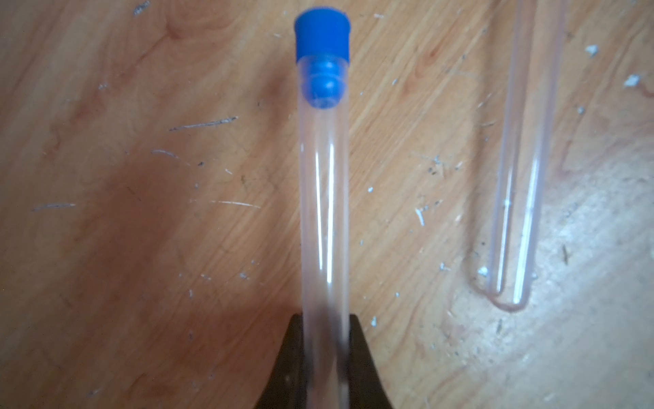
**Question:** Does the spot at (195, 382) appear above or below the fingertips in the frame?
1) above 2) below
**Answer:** 2) below

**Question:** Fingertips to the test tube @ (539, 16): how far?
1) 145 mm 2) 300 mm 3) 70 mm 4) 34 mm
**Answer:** 1) 145 mm

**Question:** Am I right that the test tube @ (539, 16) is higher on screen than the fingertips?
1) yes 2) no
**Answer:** 1) yes

